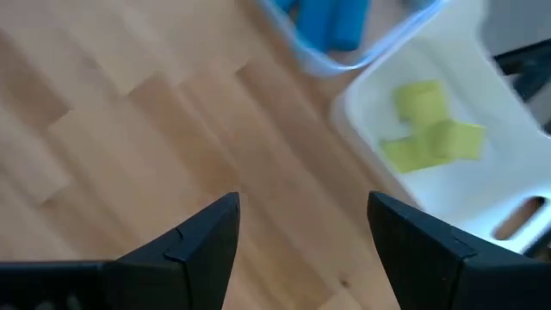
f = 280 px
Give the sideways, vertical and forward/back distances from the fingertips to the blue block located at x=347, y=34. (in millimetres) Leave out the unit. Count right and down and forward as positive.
+50, -71, +180

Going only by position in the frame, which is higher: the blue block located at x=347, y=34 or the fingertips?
The blue block located at x=347, y=34

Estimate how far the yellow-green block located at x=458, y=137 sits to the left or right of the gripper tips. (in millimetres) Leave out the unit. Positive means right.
+141

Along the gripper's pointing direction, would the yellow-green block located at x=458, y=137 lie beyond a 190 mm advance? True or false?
False

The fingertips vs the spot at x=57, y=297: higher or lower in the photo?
Higher

